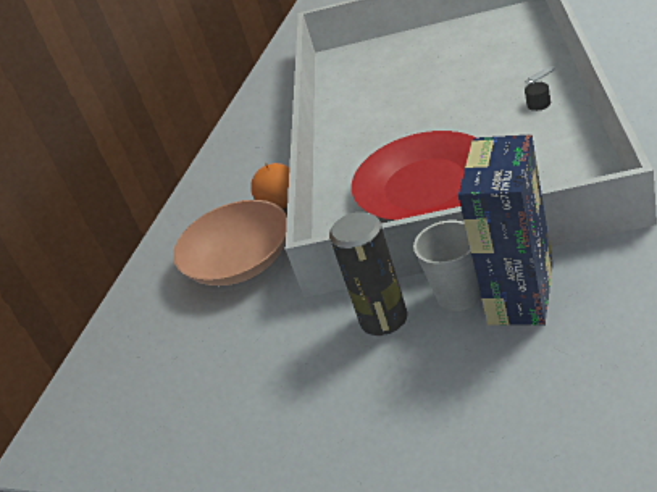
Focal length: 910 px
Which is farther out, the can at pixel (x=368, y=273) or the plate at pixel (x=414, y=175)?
the plate
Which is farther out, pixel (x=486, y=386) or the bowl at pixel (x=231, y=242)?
the bowl at pixel (x=231, y=242)
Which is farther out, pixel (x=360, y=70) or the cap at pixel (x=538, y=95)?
pixel (x=360, y=70)
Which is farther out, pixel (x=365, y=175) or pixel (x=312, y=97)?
pixel (x=312, y=97)
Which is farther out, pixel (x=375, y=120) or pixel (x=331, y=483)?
pixel (x=375, y=120)
